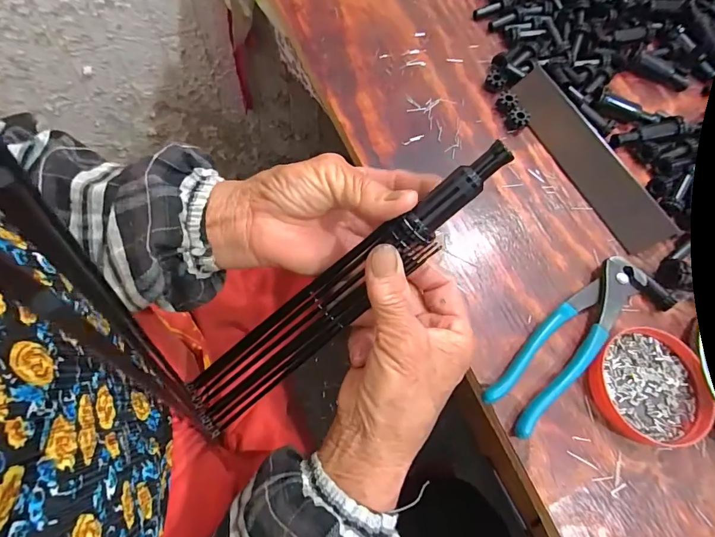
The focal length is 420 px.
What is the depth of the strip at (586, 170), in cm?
36.8
